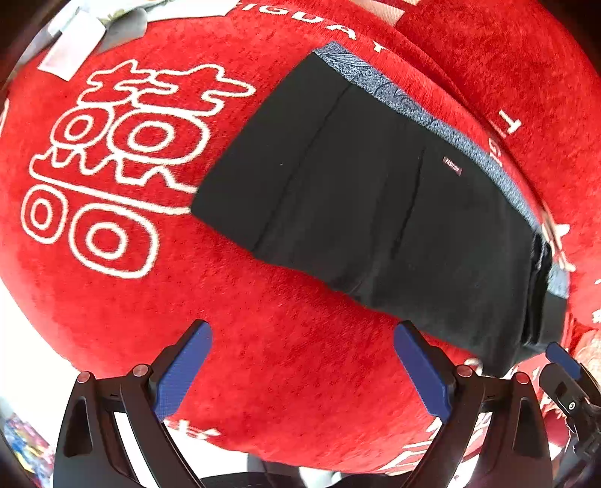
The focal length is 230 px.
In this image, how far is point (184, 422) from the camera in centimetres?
13.5

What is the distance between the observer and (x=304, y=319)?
6.06 inches

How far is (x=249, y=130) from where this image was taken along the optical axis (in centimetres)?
13.6

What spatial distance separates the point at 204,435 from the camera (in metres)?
0.138

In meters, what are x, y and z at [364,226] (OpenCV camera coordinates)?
(0.043, -0.020, 0.153)

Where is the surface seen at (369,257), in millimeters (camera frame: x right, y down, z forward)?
(46, 1, 153)

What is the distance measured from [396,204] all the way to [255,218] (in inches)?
4.02

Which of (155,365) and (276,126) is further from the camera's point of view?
(276,126)

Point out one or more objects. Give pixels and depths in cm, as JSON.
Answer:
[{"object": "blue-grey waistband", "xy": [425, 112], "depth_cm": 16.0}, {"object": "red cloth", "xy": [286, 338], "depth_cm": 15.2}]

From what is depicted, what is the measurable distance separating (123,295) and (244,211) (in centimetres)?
10.0

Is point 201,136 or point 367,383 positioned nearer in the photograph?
point 201,136

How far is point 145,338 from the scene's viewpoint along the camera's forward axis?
0.413 ft

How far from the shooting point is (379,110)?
15.4 cm

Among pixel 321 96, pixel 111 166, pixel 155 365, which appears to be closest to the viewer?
pixel 155 365

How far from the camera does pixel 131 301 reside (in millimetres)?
121

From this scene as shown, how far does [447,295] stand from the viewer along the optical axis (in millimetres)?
165

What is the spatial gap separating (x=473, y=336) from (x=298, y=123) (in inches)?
9.53

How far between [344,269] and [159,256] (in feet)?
0.392
